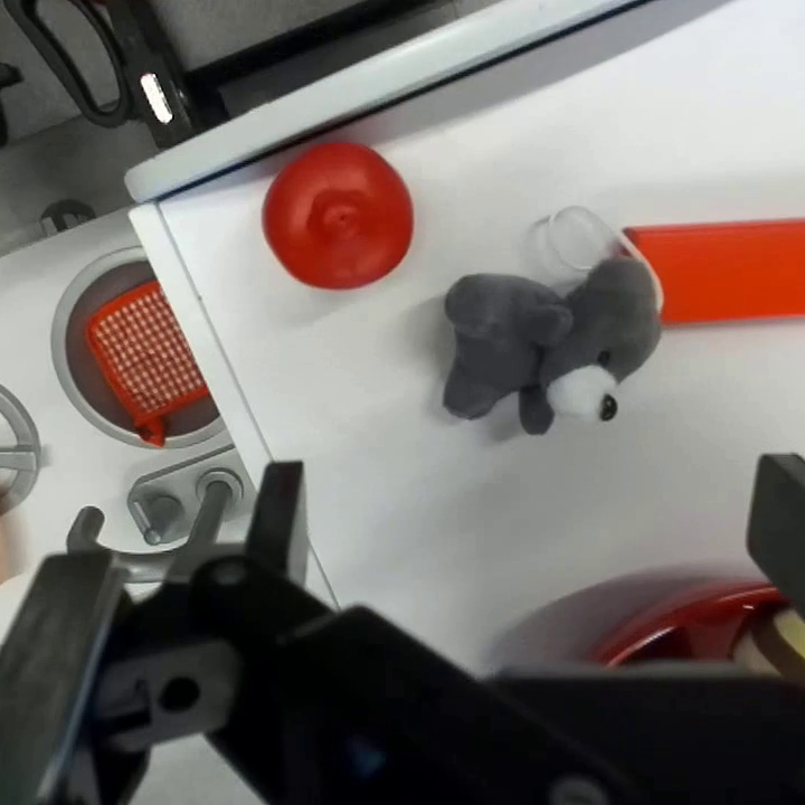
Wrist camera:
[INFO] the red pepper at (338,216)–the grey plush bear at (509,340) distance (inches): 2.4
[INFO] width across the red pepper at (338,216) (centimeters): 3.8
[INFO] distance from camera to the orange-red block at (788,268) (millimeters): 248
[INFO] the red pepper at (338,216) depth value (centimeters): 21.0
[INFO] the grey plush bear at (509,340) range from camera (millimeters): 236
